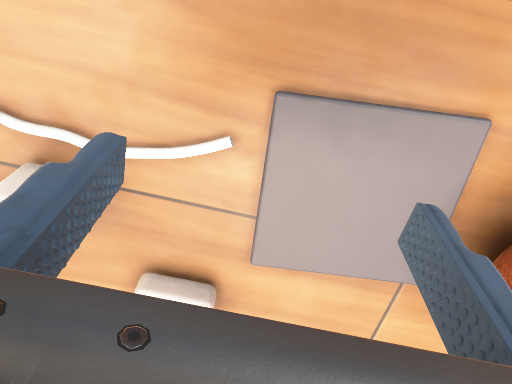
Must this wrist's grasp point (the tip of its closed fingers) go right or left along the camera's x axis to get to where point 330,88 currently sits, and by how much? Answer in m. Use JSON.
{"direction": "right", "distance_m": 0.031}

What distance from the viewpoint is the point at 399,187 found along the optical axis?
215mm

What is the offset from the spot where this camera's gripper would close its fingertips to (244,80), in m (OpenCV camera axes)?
(-0.011, -0.055, 0.043)

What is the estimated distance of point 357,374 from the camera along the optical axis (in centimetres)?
6.0

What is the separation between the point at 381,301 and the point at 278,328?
21.9 centimetres

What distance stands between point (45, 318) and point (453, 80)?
19.8 cm

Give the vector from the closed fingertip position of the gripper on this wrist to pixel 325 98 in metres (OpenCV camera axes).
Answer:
(0.029, -0.046, 0.042)

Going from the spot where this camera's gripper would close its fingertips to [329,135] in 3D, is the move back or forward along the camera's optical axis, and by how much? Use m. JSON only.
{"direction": "forward", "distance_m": 0.050}

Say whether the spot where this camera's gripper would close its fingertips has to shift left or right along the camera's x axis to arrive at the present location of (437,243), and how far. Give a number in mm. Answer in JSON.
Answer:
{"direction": "right", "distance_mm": 54}

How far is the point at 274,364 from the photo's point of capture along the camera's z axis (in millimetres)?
59

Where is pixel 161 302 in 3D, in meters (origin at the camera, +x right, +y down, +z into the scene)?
(-0.015, 0.018, 0.064)

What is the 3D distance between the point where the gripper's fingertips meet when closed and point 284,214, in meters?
0.076

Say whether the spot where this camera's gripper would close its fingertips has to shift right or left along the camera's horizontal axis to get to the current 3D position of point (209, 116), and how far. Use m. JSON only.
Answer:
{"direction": "left", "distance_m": 0.030}

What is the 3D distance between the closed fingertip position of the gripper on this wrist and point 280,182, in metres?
0.065

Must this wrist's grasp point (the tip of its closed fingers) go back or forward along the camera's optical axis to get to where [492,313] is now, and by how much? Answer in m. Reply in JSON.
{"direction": "back", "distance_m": 0.050}

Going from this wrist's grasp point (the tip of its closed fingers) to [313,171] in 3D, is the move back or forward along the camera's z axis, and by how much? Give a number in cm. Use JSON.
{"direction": "forward", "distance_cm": 6.0}

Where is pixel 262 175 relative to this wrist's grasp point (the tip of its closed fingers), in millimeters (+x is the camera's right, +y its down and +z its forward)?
(-2, -9, 65)

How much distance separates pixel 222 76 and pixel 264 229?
9.0 centimetres

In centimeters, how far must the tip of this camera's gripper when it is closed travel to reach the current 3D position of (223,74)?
7.4

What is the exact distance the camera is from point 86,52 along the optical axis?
192 mm
